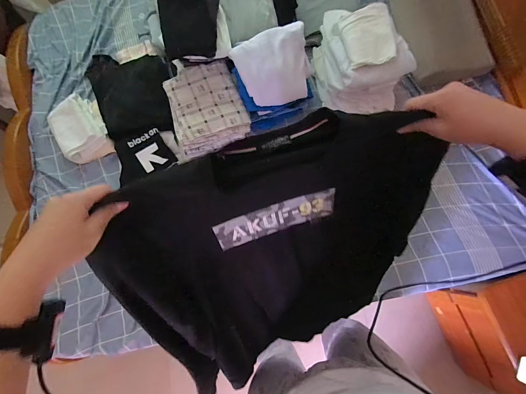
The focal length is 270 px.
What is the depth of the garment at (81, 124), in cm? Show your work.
Opposite edges: (69, 95), (95, 160)
Real span ~ 27.4 cm
Apparent span = sqrt((95 - 69)**2 + (160 - 95)**2) = 70 px
Depth = focal length * real span / apparent span = 270 * 27.4 / 70 = 105.7 cm
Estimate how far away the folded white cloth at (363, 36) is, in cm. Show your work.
Opposite edges: (361, 8), (380, 64)
Real span ~ 20.6 cm
Apparent span = sqrt((380 - 361)**2 + (64 - 8)**2) = 59 px
Depth = focal length * real span / apparent span = 270 * 20.6 / 59 = 94.3 cm
